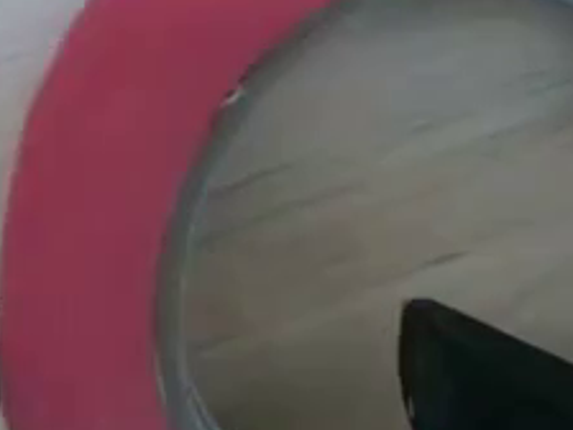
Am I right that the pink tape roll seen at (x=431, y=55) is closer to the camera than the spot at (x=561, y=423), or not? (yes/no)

no

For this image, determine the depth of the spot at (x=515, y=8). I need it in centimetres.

It's roughly 11.9 cm from the lens.

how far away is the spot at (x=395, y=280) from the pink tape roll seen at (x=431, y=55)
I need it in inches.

Roughly 1.2 in in a straight line.

